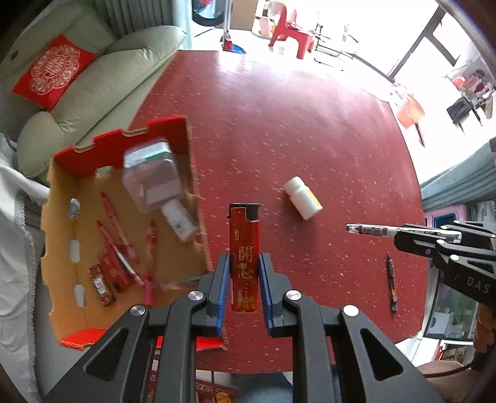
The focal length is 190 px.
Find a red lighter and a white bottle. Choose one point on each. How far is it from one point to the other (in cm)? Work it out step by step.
Red lighter: pixel (244, 257), depth ~ 11.3 cm
White bottle: pixel (303, 198), depth ~ 27.1 cm
Difference across the image ~ 9.9 cm
Depth difference = 27.1 - 11.3 = 15.8 cm
Distance = sqrt(difference across the image**2 + depth difference**2) = sqrt(9.9**2 + 15.8**2) = 18.6 cm
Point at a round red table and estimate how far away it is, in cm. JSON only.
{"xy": [294, 130], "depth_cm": 34.7}
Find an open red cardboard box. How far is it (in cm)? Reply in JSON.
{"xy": [124, 146], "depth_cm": 22.8}
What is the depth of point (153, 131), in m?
0.225
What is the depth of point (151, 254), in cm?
24.1
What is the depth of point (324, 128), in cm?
36.2
